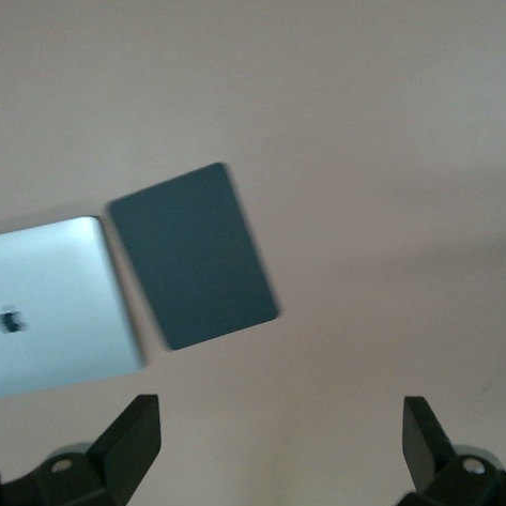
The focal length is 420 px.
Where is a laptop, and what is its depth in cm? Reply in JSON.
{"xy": [45, 325], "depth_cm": 53.6}
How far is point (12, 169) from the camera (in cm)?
50.3
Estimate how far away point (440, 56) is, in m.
0.467
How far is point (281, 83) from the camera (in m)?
0.476
